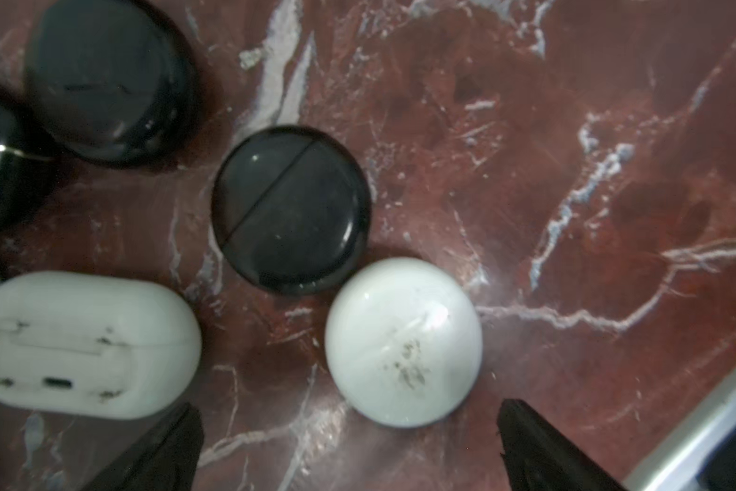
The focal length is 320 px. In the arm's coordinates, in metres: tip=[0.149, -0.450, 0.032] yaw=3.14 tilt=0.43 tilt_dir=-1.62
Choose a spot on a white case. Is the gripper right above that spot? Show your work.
White case: at (81, 345)
Spot straight below the gripper: (349, 407)
Offset right in the picture ~ -0.078 m
Offset up in the picture ~ 0.021 m
Picture right, in the arm's axes = (cos(yaw), sin(yaw)) = (cos(3.14), sin(3.14)) = (-1.000, 0.002)
Picture up, in the arm's axes = (-sin(yaw), cos(yaw)) = (-0.002, -1.000)
Move = offset right * picture right + offset up * picture up = -0.078 * (-1.000, 0.002) + 0.021 * (-0.002, -1.000) = (0.078, -0.021) m
New position = tip + move = (0.149, -0.450) + (0.078, -0.021) = (0.227, -0.471) m
Distance to move = sqrt(0.078**2 + (-0.021)**2) = 0.081 m
Lined up (within 0.02 m)? 0.081 >= 0.02, so no
